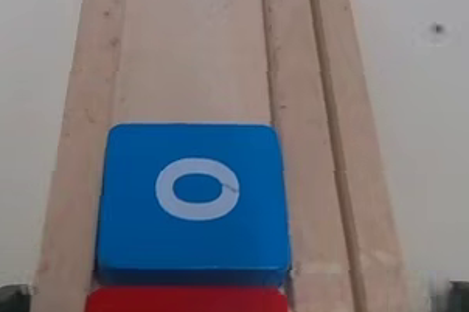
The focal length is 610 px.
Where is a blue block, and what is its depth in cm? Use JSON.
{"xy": [193, 213], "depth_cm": 9.6}
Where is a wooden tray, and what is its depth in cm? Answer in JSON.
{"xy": [216, 19], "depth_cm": 12.8}
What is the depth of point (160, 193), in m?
0.098
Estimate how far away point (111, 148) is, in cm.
10.4
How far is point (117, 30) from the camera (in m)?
0.126
